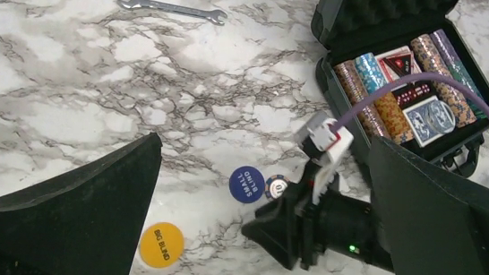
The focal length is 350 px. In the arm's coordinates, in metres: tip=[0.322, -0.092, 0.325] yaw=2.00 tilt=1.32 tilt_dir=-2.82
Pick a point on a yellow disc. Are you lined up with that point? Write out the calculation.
Yellow disc: at (162, 239)
Spot straight below the gripper: (172, 218)
Error right in the picture ≈ -0.009 m
Error up in the picture ≈ -0.024 m
Picture right, in the arm's axes = (cos(yaw), sin(yaw)) = (cos(2.00), sin(2.00)) = (-0.416, 0.909)
Picture up, in the arm's axes = (-sin(yaw), cos(yaw)) = (-0.909, -0.416)
Move = error right × picture right + error up × picture up = -0.009 × (-0.416, 0.909) + (-0.024) × (-0.909, -0.416) = (0.026, 0.002) m
Goal = tip + move = (0.322, -0.092) + (0.026, 0.002) = (0.348, -0.090) m
Length of the move = √(0.026² + 0.002²) = 0.026 m
Lined up (within 0.02 m)? 0.026 ≥ 0.02, so no
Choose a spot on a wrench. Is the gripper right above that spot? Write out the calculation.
Wrench: at (136, 2)
Spot straight below the gripper: (172, 218)
Error right in the picture ≈ -0.085 m
Error up in the picture ≈ 0.283 m
Picture right, in the arm's axes = (cos(yaw), sin(yaw)) = (cos(2.00), sin(2.00)) = (-0.416, 0.909)
Picture up, in the arm's axes = (-sin(yaw), cos(yaw)) = (-0.909, -0.416)
Move = error right × picture right + error up × picture up = -0.085 × (-0.416, 0.909) + 0.283 × (-0.909, -0.416) = (-0.222, -0.195) m
Goal = tip + move = (0.322, -0.092) + (-0.222, -0.195) = (0.100, -0.287) m
Length of the move = √((-0.222)² + (-0.195)²) = 0.295 m
Lined up (within 0.02 m)? 0.295 ≥ 0.02, so no
